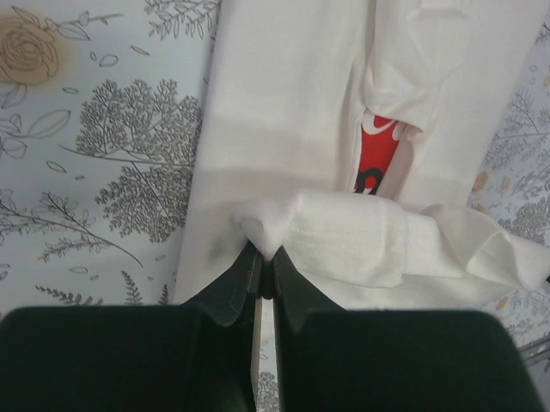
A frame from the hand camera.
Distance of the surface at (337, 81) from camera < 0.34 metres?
yes
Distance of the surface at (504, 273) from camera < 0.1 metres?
no
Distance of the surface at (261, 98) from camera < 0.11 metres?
no
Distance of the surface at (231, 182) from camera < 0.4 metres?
yes
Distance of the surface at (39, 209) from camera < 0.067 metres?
no
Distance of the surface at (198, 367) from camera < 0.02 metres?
no
